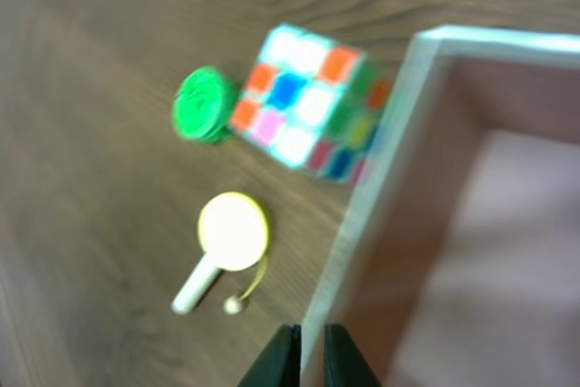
(1) Getting the green toothed disc to the colour cube at (310, 105) means moving it which way on screen, right or left?
Solution: right
(2) In the robot's view, is the colour cube at (310, 105) wider than 7 inches?
Solution: No.
(3) Thinking about the green toothed disc, would the colour cube at (310, 105) need to go farther away from the camera or closer to the camera to end up in the same spot?
Solution: farther
